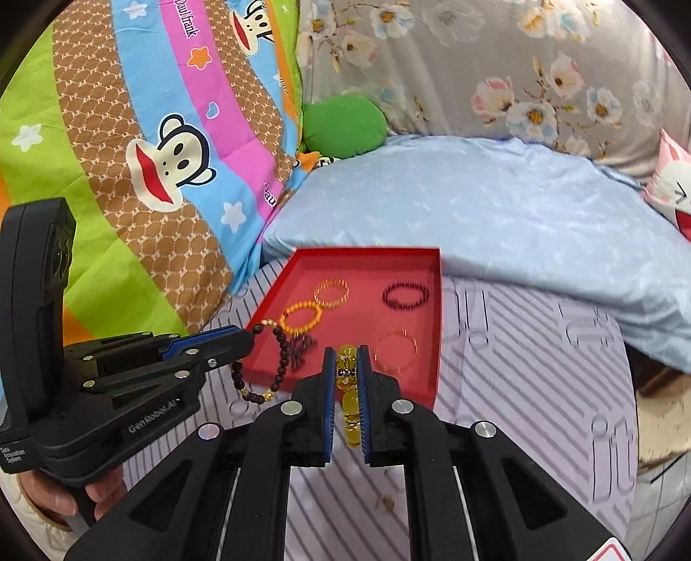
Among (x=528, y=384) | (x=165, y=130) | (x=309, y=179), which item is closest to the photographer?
(x=528, y=384)

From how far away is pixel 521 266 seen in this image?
1.132 ft

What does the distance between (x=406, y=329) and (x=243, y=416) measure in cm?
23.6

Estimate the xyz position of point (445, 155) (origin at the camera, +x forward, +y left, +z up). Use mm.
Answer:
(782, -335, 460)

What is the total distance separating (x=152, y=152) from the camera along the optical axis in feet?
1.13

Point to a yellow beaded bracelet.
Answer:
(347, 358)

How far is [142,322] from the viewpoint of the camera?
1.142 ft

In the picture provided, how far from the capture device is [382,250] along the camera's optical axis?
0.41 meters

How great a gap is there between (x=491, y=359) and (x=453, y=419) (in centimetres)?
8.9

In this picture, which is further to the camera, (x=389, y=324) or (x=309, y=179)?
(x=309, y=179)

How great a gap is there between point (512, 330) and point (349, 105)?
0.99 meters

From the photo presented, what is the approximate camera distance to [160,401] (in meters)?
0.08

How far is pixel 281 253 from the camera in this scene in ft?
1.78

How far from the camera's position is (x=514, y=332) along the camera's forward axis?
0.30 m

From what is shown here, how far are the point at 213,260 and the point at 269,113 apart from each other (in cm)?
43.3

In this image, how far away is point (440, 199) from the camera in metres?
0.53

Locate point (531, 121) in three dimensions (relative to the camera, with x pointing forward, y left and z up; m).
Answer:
(0.682, -0.705, 0.647)

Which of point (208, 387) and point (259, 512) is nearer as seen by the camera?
point (259, 512)
